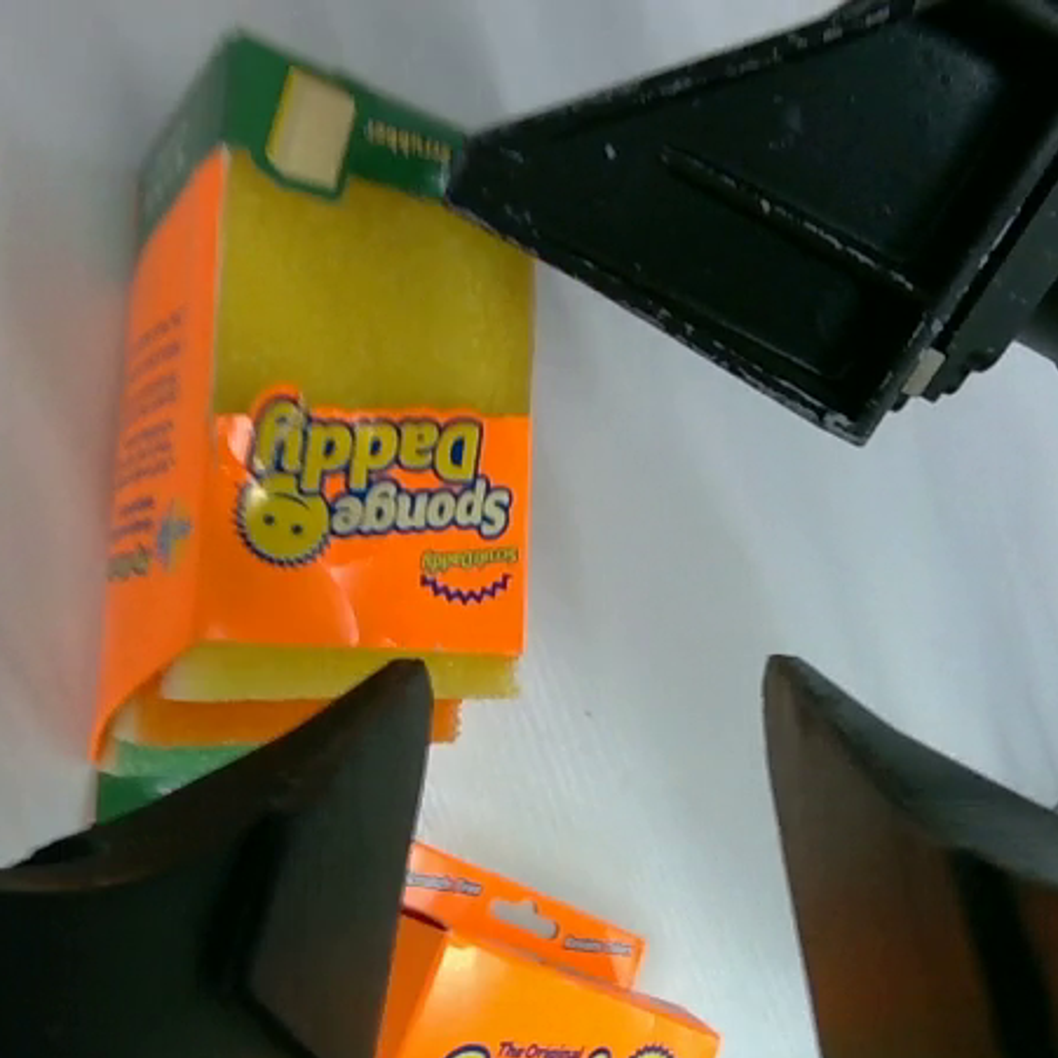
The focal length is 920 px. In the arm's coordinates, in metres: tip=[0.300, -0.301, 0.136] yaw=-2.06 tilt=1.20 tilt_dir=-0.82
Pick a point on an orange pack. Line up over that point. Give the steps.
Orange pack: pixel (514, 1026)
Going straight down, the gripper lands at: (311, 710)
Error right in the image ≈ 0.040 m
Error up in the image ≈ -0.075 m
Image right, in the arm's axes = (cos(yaw), sin(yaw)) = (cos(-2.06), sin(-2.06)) = (-0.470, -0.883)
Image up, in the arm's axes = (-sin(yaw), cos(yaw)) = (0.883, -0.470)
Move = error right × image right + error up × image up = 0.040 × (-0.470, -0.883) + (-0.075) × (0.883, -0.470) = (-0.085, 0.000) m
Goal = tip + move = (0.300, -0.301) + (-0.085, 0.000) = (0.215, -0.301) m
Length of the move = √((-0.085)² + 0.000²) = 0.085 m
Already lined up (within 0.02 m)? 0.085 ≥ 0.02, so no
